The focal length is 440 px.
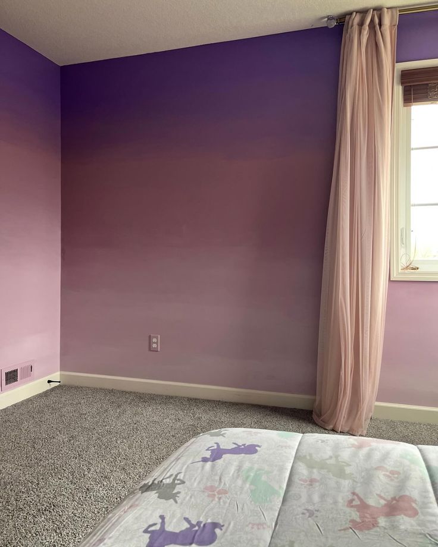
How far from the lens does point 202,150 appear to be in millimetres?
3086

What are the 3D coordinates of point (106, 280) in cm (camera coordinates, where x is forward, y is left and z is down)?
(334, 86, 6)

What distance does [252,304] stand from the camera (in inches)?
118

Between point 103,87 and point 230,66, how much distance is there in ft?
3.24

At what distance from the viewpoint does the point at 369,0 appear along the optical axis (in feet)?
8.20

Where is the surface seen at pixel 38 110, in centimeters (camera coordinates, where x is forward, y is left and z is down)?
(318, 131, -118)

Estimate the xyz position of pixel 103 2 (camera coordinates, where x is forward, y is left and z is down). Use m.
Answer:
(2.55, 0.67, -1.58)

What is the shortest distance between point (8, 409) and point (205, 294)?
1.48 meters

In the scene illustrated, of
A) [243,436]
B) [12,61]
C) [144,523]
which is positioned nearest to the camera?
[144,523]

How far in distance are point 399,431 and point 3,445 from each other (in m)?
2.16

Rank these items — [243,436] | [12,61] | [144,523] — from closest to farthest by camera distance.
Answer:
[144,523], [243,436], [12,61]

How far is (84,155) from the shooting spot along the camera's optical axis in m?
3.37

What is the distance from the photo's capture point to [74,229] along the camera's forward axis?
134 inches

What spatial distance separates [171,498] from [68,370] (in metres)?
2.89

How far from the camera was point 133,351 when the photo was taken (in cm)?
328

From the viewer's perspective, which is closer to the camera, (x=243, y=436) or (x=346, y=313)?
(x=243, y=436)

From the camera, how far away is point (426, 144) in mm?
2691

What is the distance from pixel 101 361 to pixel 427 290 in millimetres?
2338

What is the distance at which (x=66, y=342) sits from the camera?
344cm

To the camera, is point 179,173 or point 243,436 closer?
point 243,436

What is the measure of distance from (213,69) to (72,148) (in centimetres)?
123

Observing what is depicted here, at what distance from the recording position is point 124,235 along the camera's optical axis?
3.29 m

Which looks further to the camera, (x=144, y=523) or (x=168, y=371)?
(x=168, y=371)
